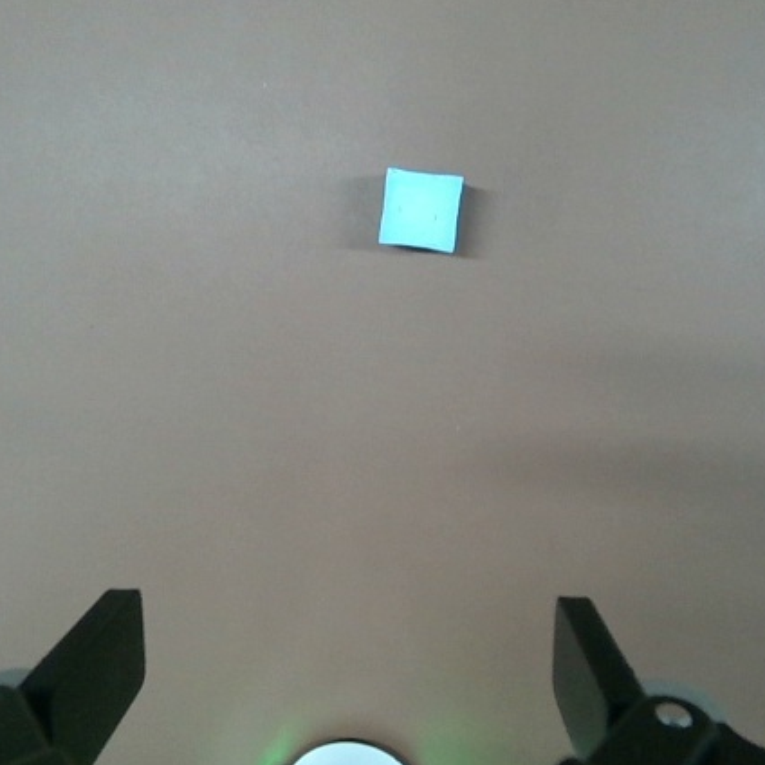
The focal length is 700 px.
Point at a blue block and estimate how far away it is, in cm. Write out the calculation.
Location: (421, 201)
Opposite edges: (384, 206), (458, 214)
Span in pixels = √((458 - 384)² + (214 - 206)²) = 74 px
True span ≈ 5.9 cm
Depth = focal length · true span / span in pixels = 700 · 5.9 / 74 = 55.8 cm
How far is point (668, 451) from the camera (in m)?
0.638
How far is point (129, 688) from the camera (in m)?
0.144
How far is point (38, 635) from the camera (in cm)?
71.0
